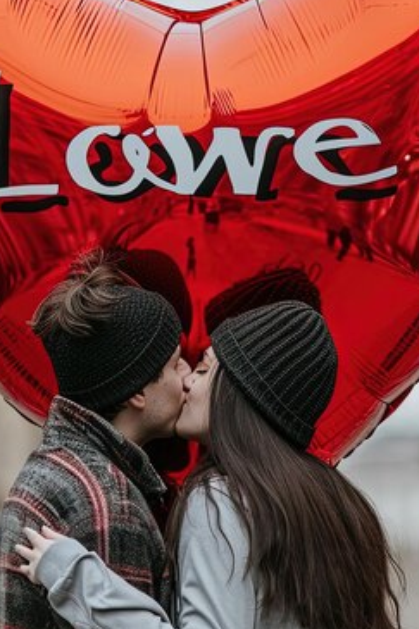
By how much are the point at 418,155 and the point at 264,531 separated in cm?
108

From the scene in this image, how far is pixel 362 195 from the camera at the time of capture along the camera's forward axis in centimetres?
450

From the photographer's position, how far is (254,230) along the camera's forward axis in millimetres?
4514

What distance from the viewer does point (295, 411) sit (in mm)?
3875

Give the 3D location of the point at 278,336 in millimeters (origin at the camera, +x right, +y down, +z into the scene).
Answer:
(118, 38, 3885)

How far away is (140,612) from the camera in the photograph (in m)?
3.58

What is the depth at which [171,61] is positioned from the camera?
465 cm

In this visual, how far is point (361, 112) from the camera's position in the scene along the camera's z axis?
14.8 feet

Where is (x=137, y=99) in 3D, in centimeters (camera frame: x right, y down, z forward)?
(-15, -43, 457)

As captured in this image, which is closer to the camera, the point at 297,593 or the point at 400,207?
the point at 297,593

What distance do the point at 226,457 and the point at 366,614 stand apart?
0.36 m

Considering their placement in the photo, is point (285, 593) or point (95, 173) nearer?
point (285, 593)

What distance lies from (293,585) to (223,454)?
260mm

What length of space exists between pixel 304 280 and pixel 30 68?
698 mm

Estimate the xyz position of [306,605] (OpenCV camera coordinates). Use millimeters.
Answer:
(159, 479, 3720)

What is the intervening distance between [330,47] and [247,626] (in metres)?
1.42

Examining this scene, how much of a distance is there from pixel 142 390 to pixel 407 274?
84 centimetres

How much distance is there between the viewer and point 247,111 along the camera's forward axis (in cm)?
455

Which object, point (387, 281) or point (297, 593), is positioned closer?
point (297, 593)

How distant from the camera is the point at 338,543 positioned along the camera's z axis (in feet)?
12.4

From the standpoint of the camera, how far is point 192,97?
4578mm
